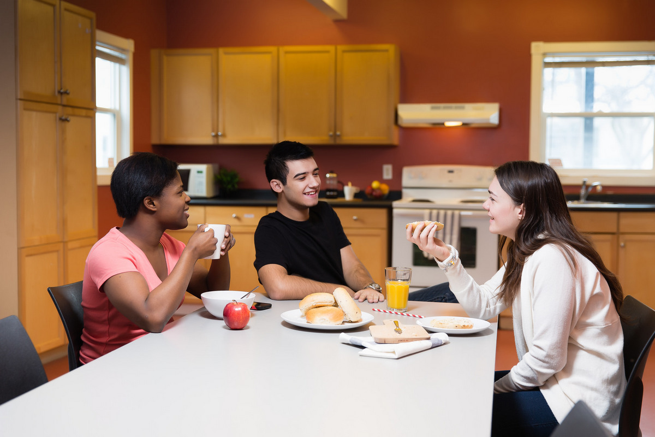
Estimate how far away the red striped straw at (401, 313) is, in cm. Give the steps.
Edges: (372, 309), (424, 317)
Actual span ~ 15.6 cm
Span in the image = sqrt((424 - 372)**2 + (317 - 309)**2) = 53 px
Focal length ~ 570 px
Depth = focal length * actual span / span in the image = 570 * 15.6 / 53 = 167.8 cm
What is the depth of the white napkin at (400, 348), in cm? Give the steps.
Edges: (340, 341), (448, 341)
Actual span ~ 24.1 cm
Span in the image = 448 - 340 = 108 px
Depth = focal length * actual span / span in the image = 570 * 24.1 / 108 = 127.2 cm
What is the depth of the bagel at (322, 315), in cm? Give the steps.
Edges: (305, 315), (343, 315)
Actual span ~ 9.8 cm
Span in the image = 343 - 305 = 38 px
Depth = focal length * actual span / span in the image = 570 * 9.8 / 38 = 147.0 cm
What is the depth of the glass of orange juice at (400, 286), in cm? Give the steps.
Edges: (398, 267), (398, 311)
Actual span ~ 13.1 cm
Span in the image = 311 - 267 = 44 px
Depth = focal length * actual span / span in the image = 570 * 13.1 / 44 = 169.7 cm
